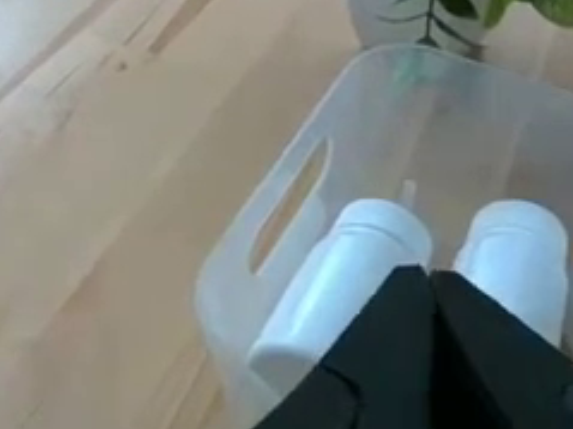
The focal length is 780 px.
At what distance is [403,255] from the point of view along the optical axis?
260mm

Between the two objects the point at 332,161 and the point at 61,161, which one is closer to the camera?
the point at 332,161

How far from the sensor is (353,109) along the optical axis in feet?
0.871

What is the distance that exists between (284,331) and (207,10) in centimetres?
23.3

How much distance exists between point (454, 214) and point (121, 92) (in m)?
0.165

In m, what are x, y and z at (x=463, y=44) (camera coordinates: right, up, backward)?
(0.080, 0.076, -0.340)

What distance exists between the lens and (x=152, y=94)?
368mm

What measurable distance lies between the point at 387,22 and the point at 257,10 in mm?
91

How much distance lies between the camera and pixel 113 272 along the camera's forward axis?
300 millimetres

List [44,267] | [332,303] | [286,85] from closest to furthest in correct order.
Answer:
[332,303] < [44,267] < [286,85]

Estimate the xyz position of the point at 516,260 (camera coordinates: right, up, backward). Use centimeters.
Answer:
(7.6, -1.5, -25.1)

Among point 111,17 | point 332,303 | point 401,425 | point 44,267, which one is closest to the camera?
point 401,425

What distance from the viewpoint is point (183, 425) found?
0.260 m

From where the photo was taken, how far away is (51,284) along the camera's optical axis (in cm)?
29.6

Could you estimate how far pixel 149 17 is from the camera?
1.336 ft

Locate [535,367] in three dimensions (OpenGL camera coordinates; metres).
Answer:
(0.024, -0.015, -0.074)

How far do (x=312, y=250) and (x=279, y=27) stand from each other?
0.184m

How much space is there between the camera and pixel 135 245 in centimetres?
30.9

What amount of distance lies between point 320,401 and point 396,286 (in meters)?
0.033

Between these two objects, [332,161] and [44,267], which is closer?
[332,161]

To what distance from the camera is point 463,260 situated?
0.854 feet

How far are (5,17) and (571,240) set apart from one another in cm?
29.6
